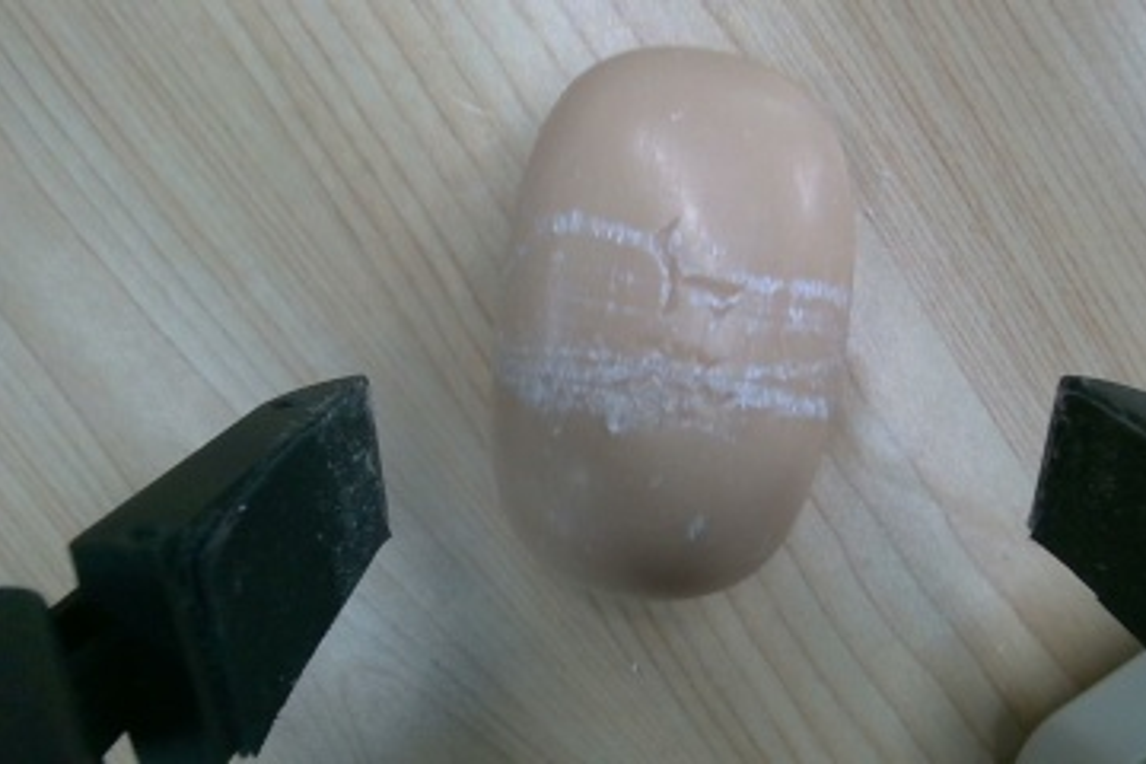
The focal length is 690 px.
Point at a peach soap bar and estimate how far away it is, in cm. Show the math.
Position in the image: (673, 319)
Endpoints: (659, 597), (689, 48)
Size in pixels = √((689 − 659)² + (597 − 48)²) = 550 px
True size ≈ 8.9 cm
Distance from the camera = focal length × true size / size in pixels = 690 × 8.9 / 550 = 11.2 cm
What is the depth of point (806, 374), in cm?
10.8
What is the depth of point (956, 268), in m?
0.13
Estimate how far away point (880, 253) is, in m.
0.13
